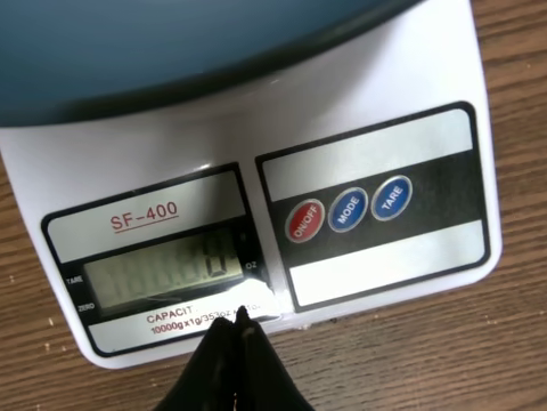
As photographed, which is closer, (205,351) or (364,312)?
(205,351)

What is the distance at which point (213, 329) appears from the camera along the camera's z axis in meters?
0.08

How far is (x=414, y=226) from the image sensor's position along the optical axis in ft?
0.41

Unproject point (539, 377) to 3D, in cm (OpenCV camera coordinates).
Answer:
(10.4, 6.8, 15.4)

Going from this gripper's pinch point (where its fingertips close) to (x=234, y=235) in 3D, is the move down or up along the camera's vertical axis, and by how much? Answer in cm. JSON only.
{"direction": "up", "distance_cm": 2.4}

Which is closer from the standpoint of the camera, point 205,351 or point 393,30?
point 205,351

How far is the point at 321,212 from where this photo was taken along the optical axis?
0.401 ft

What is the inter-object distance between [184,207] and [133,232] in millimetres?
19

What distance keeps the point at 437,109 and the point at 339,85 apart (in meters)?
0.03

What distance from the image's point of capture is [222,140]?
11.4 centimetres

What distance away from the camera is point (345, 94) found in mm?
114

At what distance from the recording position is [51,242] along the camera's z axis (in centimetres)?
11.6

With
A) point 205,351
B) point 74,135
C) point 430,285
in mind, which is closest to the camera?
point 205,351

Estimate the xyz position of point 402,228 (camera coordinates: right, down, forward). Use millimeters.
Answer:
(42, 8, 126)

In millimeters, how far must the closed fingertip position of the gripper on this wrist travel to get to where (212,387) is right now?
34

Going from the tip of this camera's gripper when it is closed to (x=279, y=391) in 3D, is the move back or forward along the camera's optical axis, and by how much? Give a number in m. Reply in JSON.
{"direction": "back", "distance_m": 0.035}

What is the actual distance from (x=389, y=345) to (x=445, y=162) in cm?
7.4

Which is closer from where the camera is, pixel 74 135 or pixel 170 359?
pixel 74 135

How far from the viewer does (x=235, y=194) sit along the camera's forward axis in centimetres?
11.8

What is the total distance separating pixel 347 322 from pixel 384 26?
10.5 cm

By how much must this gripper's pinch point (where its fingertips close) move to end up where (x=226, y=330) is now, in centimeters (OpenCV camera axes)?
(-0.2, -0.5, -1.0)

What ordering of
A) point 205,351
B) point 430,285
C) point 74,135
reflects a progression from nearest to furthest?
point 205,351
point 74,135
point 430,285

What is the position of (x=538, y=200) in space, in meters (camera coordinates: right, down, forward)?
(0.098, -0.002, 0.145)

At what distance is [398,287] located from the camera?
0.13 metres

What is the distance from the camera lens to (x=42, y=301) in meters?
0.14

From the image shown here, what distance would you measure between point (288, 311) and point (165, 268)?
1.77 inches
